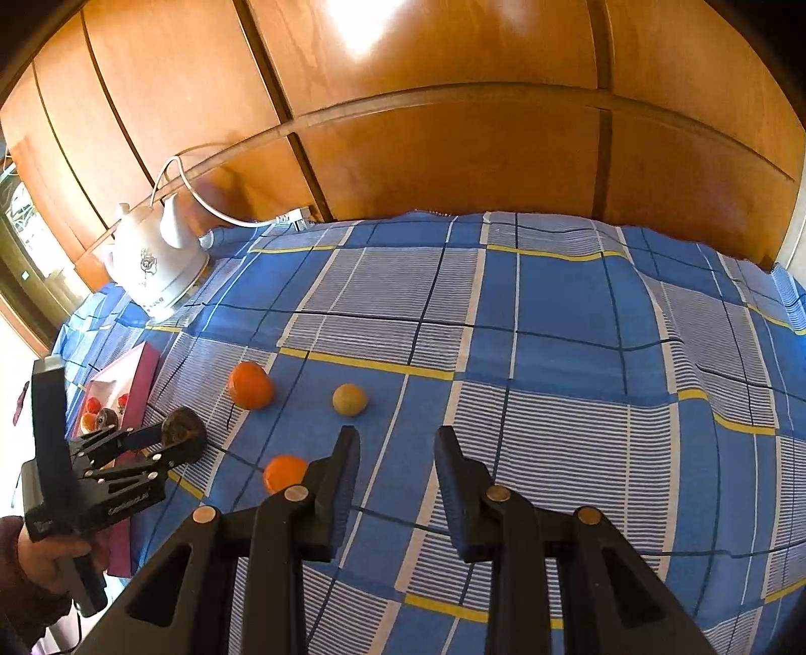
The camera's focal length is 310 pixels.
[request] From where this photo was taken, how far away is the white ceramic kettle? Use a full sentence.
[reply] The white ceramic kettle lies at roughly 32.9 cm from the camera.
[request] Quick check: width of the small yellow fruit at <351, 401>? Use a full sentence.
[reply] Measured across, the small yellow fruit at <351, 401> comes to 2.5 cm.
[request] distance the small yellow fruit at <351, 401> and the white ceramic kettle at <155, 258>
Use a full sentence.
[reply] Between the small yellow fruit at <351, 401> and the white ceramic kettle at <155, 258>, the distance is 37.3 cm.
